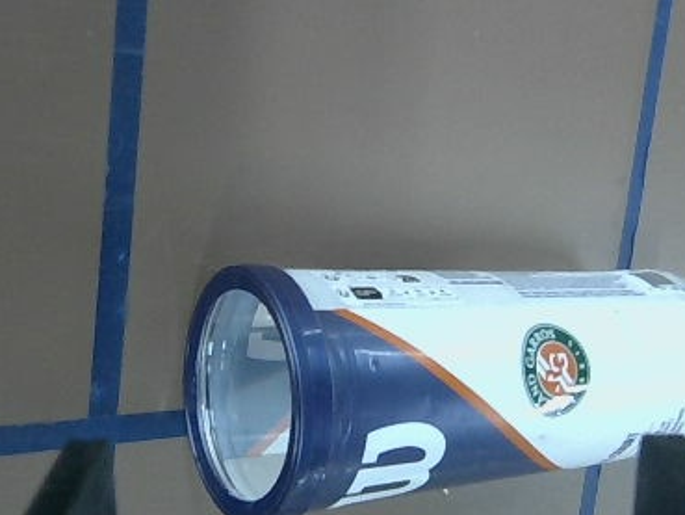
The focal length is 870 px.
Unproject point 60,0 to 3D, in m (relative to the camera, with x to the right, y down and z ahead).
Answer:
(-0.080, -0.072, 0.241)

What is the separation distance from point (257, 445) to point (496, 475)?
7.5cm

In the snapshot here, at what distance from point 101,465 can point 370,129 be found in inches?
7.60

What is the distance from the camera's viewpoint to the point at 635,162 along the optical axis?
390 mm

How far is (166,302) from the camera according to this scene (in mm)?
276

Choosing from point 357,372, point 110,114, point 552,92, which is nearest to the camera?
point 357,372

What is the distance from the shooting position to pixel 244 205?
285 millimetres

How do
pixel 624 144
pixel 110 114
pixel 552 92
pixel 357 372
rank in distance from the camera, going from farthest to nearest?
pixel 624 144
pixel 552 92
pixel 110 114
pixel 357 372

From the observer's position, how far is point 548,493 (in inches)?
15.74

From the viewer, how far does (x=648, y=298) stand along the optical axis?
1.059 ft

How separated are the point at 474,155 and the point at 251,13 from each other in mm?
108

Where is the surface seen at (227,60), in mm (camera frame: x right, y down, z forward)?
(-36, -62, 272)

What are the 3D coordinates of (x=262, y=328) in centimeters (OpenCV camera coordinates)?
(-2.4, 2.1, 25.9)

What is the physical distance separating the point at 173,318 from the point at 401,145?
0.104 meters

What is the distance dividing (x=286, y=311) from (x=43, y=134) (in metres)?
0.087

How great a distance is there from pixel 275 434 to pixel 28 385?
75mm

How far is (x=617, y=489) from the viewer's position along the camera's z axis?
428 millimetres

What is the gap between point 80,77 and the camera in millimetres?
248

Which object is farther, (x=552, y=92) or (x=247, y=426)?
(x=552, y=92)

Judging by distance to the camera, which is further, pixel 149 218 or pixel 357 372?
pixel 149 218

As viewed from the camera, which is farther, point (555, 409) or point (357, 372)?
point (555, 409)

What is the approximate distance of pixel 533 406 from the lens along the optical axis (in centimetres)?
26.8

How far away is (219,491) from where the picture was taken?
0.259m
